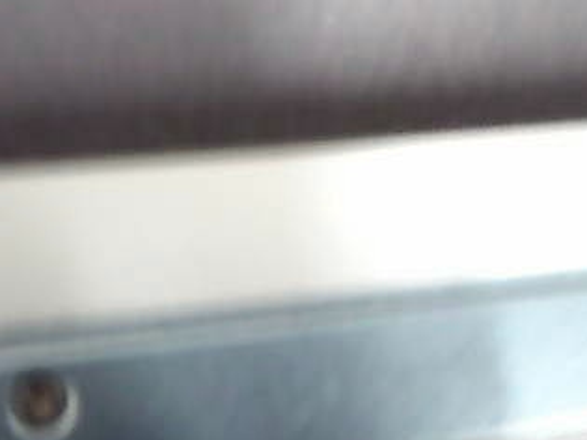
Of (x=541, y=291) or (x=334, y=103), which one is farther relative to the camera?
(x=334, y=103)

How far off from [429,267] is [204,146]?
2.21 inches

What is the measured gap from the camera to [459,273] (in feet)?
0.360

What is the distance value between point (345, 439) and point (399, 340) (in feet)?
0.046

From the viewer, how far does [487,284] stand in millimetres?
110

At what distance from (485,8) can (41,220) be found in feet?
0.335

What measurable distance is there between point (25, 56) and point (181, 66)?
0.026 m

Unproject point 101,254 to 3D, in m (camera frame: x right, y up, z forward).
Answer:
(-0.023, -0.004, 0.101)

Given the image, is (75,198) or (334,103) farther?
(334,103)

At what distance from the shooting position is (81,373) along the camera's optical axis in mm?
97

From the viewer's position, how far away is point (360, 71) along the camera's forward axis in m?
0.159

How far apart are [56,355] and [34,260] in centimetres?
1.2

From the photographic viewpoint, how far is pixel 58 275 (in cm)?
10.0

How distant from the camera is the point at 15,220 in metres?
0.100

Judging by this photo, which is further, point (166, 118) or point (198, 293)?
point (166, 118)

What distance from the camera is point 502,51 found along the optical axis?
0.546 feet

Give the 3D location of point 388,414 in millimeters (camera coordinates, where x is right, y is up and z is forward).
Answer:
(12, -24, 104)

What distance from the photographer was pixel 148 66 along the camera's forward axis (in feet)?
0.493

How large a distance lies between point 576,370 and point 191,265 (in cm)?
5.2

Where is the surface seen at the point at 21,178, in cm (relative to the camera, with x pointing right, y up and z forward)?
(-3.2, 0.5, 10.1)

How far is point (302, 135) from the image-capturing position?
155mm
